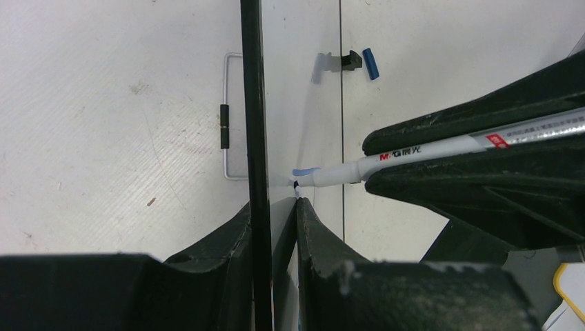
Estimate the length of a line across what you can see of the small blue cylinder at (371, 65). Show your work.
Actual size ≈ 4.1 cm
Opposite edges: (366, 49), (375, 79)
Size in pixels = √((375 - 366)² + (79 - 49)²) = 31 px
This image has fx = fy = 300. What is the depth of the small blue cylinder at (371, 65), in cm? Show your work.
Depth = focal length × actual size / size in pixels = 300 × 4.1 / 31 = 39.7 cm
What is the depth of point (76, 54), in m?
0.32
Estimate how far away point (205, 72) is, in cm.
35.3
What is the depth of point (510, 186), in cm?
10.3
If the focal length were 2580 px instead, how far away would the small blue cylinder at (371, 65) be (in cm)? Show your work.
Depth = focal length × actual size / size in pixels = 2580 × 4.1 / 31 = 341.2 cm
